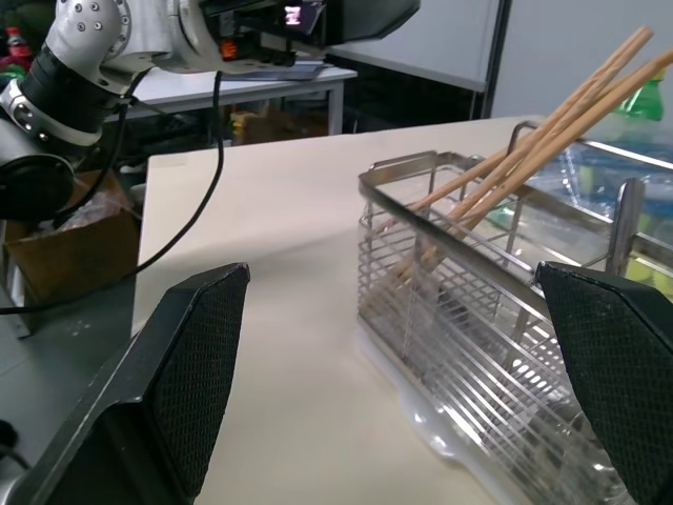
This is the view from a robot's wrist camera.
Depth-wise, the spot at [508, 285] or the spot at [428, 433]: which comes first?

It looks like the spot at [508, 285] is nearer.

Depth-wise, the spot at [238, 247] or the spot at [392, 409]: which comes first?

It looks like the spot at [392, 409] is nearer.

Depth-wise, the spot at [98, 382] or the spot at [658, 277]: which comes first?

It looks like the spot at [98, 382] is nearer.

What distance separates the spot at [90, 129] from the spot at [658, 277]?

Best guess: 0.378 metres.

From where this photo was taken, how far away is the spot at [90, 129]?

Roughly 0.316 metres.

